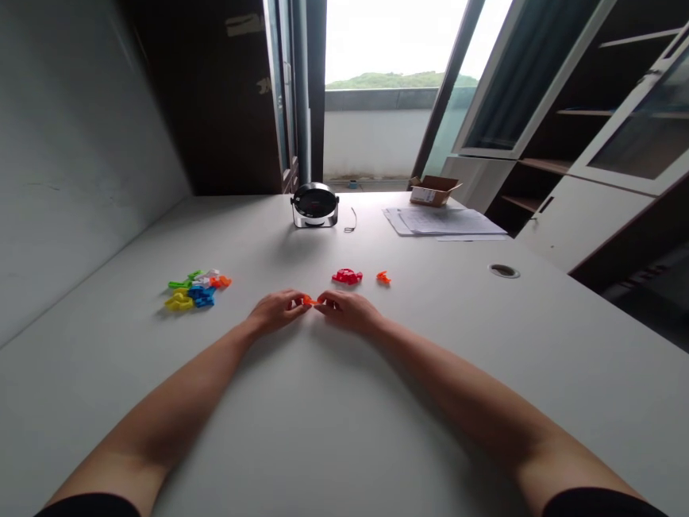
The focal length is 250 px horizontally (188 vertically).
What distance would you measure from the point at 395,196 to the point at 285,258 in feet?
2.256

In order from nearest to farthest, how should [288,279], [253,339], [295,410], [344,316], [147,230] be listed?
[295,410] → [253,339] → [344,316] → [288,279] → [147,230]

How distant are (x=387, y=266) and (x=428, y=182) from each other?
58.3 centimetres

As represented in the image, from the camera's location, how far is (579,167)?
1511mm

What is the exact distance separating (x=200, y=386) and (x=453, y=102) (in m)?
2.487

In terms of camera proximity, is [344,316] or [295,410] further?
[344,316]

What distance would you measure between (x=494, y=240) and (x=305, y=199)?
60.7 centimetres

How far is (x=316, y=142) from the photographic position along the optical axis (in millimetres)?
1884

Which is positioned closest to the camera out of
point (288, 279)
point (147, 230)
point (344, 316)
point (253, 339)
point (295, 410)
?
point (295, 410)

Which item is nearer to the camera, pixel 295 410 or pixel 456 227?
pixel 295 410

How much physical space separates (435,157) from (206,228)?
206.5cm

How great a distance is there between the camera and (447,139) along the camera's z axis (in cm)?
199.3

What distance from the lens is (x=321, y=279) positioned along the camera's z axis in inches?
23.79

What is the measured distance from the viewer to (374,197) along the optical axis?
1104mm

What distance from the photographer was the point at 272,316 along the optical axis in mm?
440

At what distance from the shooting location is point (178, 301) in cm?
49.7

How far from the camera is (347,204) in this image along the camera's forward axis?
3.346ft

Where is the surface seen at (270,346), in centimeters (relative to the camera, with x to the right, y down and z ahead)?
(-13.1, 20.6, 43.0)

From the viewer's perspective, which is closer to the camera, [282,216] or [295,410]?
[295,410]

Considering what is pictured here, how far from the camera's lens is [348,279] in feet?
1.957

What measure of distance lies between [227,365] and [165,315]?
0.240 meters

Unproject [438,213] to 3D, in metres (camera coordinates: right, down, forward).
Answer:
(0.342, -0.222, 0.980)

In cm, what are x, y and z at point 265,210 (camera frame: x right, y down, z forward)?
(-31.4, -25.2, 93.8)
